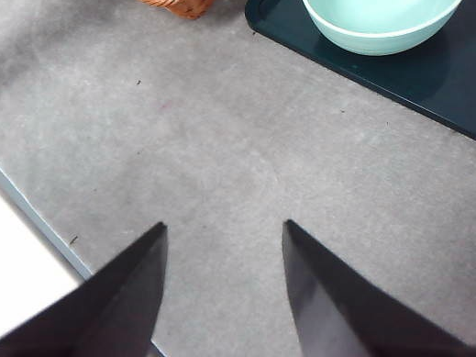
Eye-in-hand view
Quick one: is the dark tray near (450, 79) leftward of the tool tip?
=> no
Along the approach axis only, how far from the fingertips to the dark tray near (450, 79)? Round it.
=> 0.20 metres
